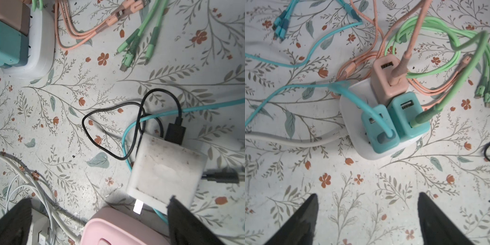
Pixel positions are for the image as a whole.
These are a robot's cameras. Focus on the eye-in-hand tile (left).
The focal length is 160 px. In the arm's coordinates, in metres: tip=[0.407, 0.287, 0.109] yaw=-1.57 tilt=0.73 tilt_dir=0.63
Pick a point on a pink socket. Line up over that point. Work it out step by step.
Pink socket: at (120, 235)
Going straight down, the gripper lands at: (127, 181)
Offset right in the picture ≈ -0.010 m
Offset up in the picture ≈ -0.053 m
Picture right, in the arm's axes = (cos(yaw), sin(yaw)) = (cos(-1.57), sin(-1.57)) = (0.001, -1.000)
Picture up, in the arm's axes = (-sin(yaw), cos(yaw)) = (1.000, 0.001)
Move = offset right × picture right + offset up × picture up = -0.010 × (0.001, -1.000) + (-0.053) × (1.000, 0.001) = (-0.053, 0.010) m
Goal = tip + move = (0.407, 0.287) + (-0.053, 0.010) = (0.354, 0.297) m
Distance to move = √((-0.053)² + 0.010²) = 0.054 m
Lined up before moving (within 0.02 m)? 0.054 ≥ 0.02, so no
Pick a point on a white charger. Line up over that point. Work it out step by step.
White charger: at (166, 173)
Going straight down, the gripper lands at: (127, 181)
Offset right in the picture ≈ 0.035 m
Offset up in the picture ≈ 0.010 m
Picture right, in the arm's axes = (cos(yaw), sin(yaw)) = (cos(-1.57), sin(-1.57)) = (0.001, -1.000)
Picture up, in the arm's axes = (-sin(yaw), cos(yaw)) = (1.000, 0.001)
Move = offset right × picture right + offset up × picture up = 0.035 × (0.001, -1.000) + 0.010 × (1.000, 0.001) = (0.010, -0.035) m
Goal = tip + move = (0.407, 0.287) + (0.010, -0.035) = (0.417, 0.252) m
Distance to move = √(0.010² + (-0.035)²) = 0.036 m
Lined up before moving (within 0.02 m)? 0.036 ≥ 0.02, so no
